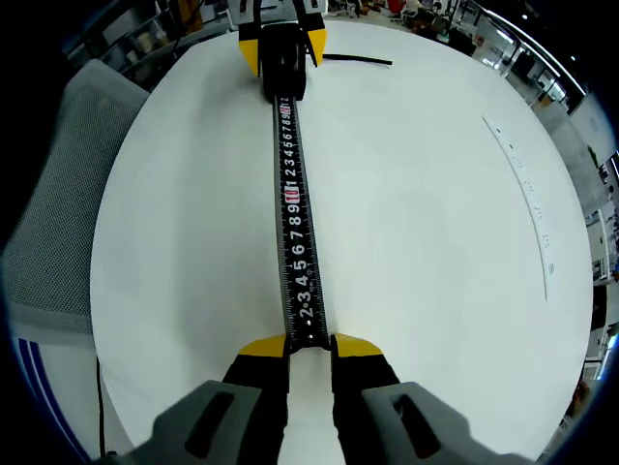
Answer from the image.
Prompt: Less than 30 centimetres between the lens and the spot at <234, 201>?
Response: Yes.

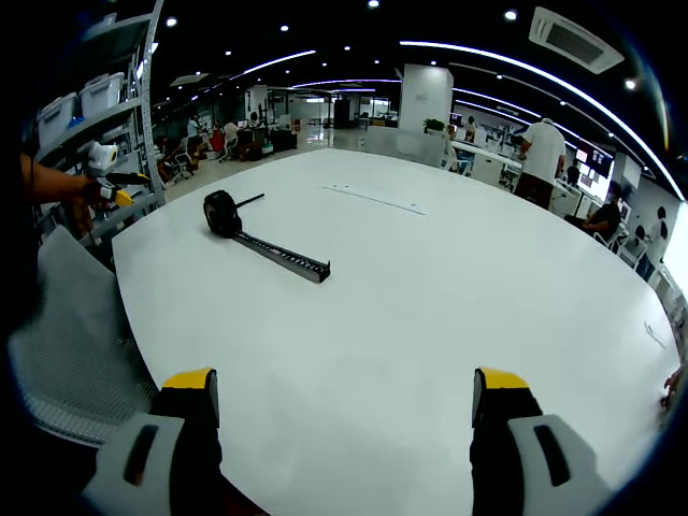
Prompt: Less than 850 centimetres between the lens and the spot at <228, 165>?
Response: Yes.

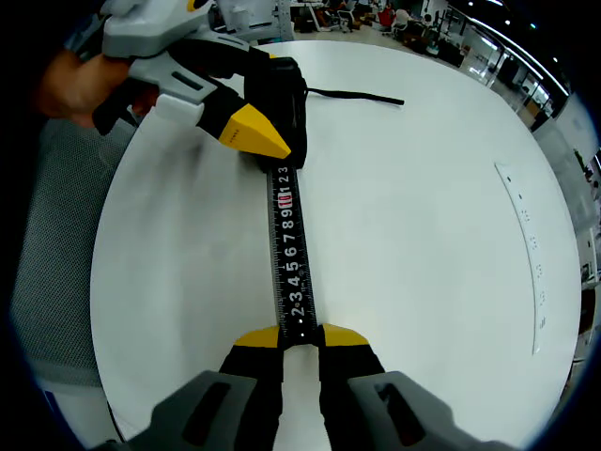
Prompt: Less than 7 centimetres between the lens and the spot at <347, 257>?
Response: No.

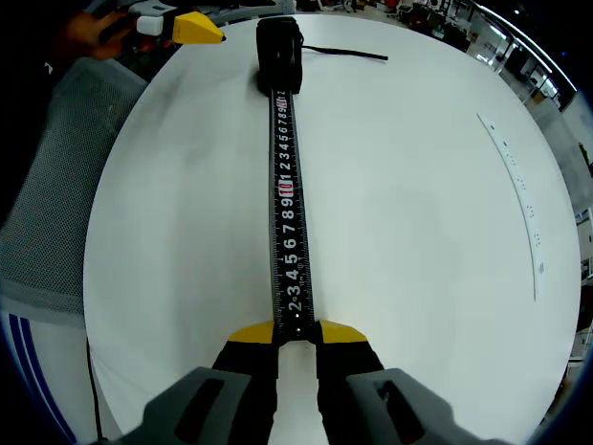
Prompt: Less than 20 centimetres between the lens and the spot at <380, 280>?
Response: Yes.

